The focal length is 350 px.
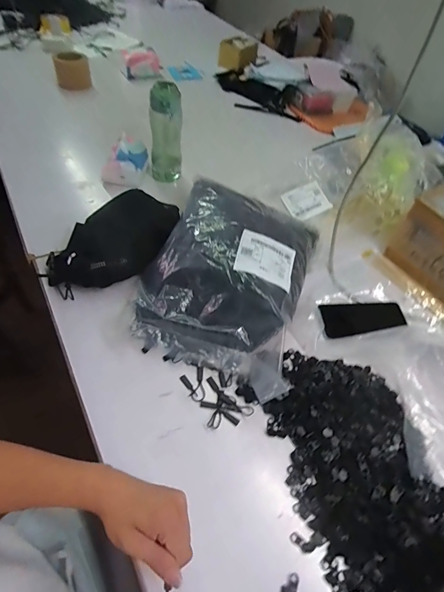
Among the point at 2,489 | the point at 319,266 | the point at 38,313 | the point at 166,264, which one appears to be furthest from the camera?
the point at 38,313

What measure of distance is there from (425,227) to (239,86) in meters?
0.921

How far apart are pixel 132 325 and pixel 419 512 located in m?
0.472

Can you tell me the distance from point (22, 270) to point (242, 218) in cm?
95.8

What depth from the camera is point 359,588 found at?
0.395 meters

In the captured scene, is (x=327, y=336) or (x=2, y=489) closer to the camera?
(x=2, y=489)

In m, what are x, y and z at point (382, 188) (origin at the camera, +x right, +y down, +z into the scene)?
(0.378, -0.254, 0.820)

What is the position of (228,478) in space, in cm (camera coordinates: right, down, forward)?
(0.9, 24.3, 46.1)

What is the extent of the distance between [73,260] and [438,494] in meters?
0.643

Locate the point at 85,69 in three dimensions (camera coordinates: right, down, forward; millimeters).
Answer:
(-455, -754, 1160)

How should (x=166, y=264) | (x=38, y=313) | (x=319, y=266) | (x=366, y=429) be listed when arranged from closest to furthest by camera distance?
(x=366, y=429) → (x=166, y=264) → (x=319, y=266) → (x=38, y=313)

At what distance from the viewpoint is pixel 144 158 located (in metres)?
0.863

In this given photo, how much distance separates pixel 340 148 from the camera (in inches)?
33.29

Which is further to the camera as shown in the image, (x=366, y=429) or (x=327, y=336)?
(x=327, y=336)

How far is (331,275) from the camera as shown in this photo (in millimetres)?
695

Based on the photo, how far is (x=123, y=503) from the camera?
0.340 m

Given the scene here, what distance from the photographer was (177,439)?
47.9 centimetres

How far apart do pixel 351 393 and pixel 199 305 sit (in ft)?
0.887

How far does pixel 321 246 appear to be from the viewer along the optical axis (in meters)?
0.733

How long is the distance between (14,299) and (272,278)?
1149 mm

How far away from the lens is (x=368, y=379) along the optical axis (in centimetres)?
56.4

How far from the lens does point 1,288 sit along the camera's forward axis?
125.3 centimetres

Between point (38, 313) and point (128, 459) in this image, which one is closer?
point (128, 459)
